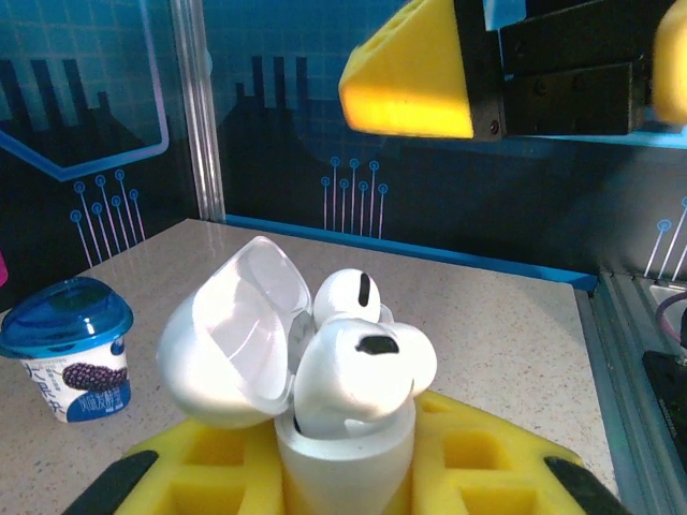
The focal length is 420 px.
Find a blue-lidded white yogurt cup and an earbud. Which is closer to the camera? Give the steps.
Blue-lidded white yogurt cup: at (66, 333), depth ≈ 33.8 cm
Earbud: at (349, 294), depth ≈ 8.9 cm
Depths: 8.9 < 33.8
Closer: earbud
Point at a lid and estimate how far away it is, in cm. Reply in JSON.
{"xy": [77, 315], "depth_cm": 35.0}
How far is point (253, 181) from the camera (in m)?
0.832
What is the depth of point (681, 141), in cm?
55.4
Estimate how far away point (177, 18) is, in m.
0.706
